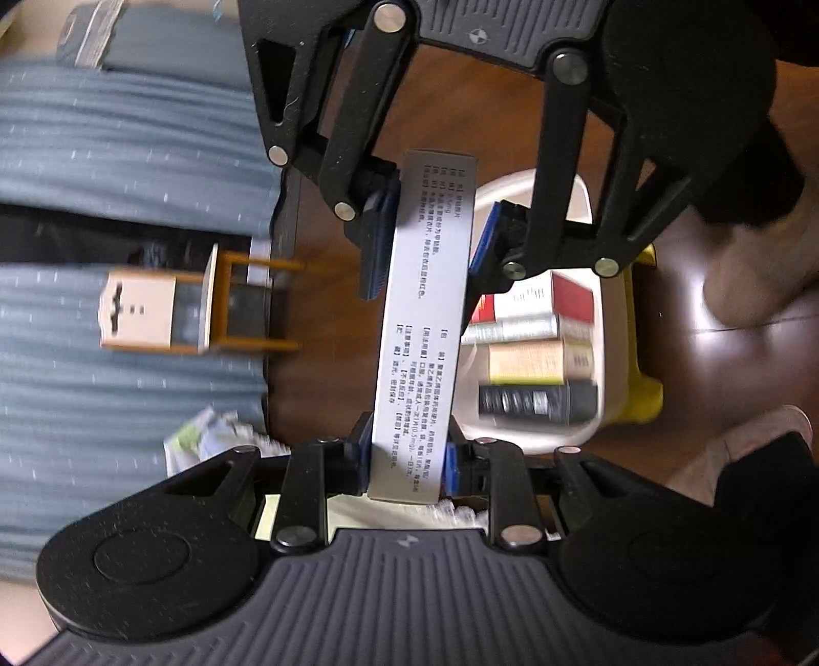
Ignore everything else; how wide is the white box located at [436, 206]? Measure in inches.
about 1.0 in
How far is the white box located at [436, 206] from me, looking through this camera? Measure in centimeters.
about 11.2 cm
